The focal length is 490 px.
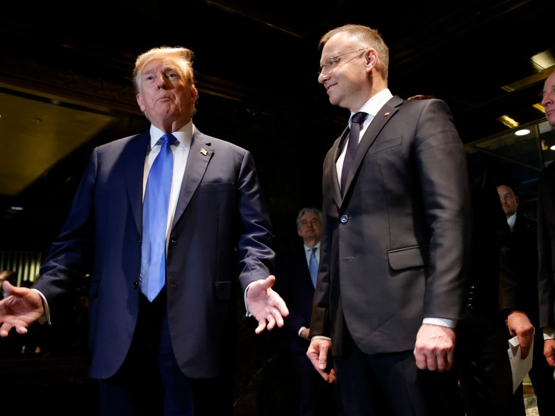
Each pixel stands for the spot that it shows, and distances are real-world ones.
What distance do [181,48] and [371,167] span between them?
983 mm

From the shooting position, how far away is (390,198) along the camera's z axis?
4.85 ft

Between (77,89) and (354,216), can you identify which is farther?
(77,89)

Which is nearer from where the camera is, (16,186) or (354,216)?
(354,216)

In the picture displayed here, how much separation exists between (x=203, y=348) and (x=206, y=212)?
45 centimetres

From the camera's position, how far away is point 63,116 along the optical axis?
4056mm

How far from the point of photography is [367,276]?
1.43m

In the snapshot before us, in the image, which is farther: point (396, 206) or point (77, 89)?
point (77, 89)

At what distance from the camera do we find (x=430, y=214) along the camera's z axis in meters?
1.40

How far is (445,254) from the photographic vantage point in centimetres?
132

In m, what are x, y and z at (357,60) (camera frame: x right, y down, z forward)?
(0.30, -0.55, 1.83)

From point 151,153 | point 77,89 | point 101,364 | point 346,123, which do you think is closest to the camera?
point 101,364

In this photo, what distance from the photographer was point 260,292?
1.48 metres

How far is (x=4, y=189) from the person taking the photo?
485 cm

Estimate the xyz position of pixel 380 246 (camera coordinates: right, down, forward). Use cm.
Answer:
(30, 11, 143)

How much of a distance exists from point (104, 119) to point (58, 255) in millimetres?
2609

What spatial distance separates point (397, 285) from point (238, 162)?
0.77m

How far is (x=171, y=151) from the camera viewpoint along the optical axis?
178cm

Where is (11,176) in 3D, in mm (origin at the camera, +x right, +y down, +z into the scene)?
(-2707, -325, 4983)

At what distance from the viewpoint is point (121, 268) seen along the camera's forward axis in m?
1.56

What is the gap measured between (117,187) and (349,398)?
1019 millimetres

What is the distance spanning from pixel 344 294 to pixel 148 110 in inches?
39.7

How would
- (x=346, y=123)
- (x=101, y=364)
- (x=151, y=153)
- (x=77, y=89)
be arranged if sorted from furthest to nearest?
(x=346, y=123) > (x=77, y=89) > (x=151, y=153) > (x=101, y=364)
